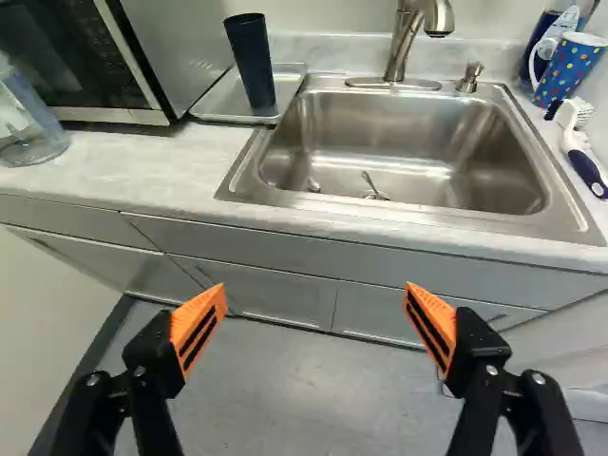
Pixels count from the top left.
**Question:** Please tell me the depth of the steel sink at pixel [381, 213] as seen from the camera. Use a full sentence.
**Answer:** The camera is separated from the steel sink at pixel [381, 213] by 37.4 cm.

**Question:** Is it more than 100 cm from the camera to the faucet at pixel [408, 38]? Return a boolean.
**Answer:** False

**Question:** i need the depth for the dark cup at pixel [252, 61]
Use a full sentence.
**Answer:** Looking through the camera, the dark cup at pixel [252, 61] is about 49.8 cm away.

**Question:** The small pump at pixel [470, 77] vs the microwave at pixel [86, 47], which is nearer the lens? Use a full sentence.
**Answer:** Comparing the small pump at pixel [470, 77] with the microwave at pixel [86, 47], the nearer to the camera is the microwave.

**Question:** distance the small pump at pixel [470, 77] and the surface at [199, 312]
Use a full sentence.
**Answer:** The actual distance between the small pump at pixel [470, 77] and the surface at [199, 312] is close to 78.9 cm.

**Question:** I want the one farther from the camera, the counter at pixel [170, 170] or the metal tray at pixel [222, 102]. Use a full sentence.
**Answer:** Of the counter at pixel [170, 170] and the metal tray at pixel [222, 102], the one sitting further away is the metal tray.

